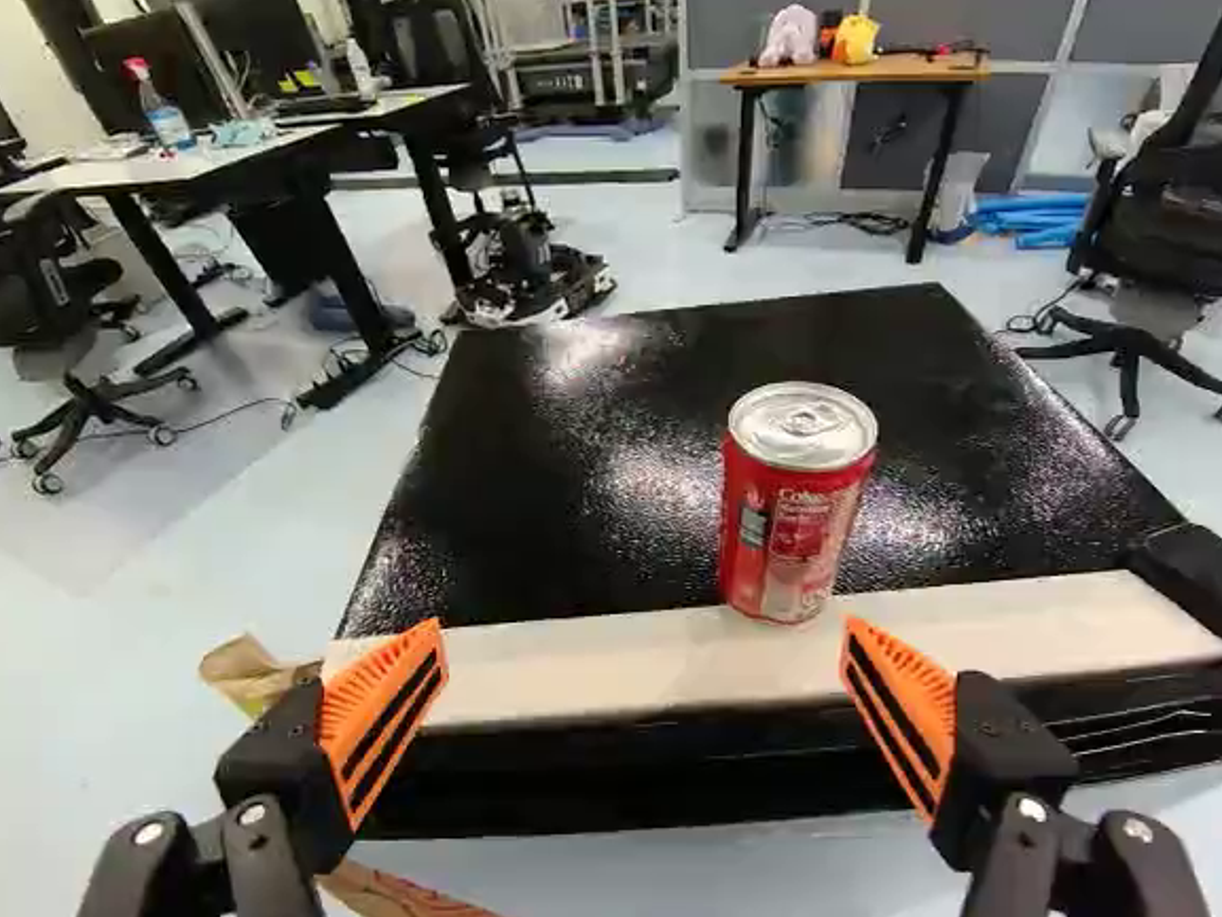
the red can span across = 2.1 in
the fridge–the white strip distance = 5.4 in
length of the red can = 4.3 in
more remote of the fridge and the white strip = the fridge
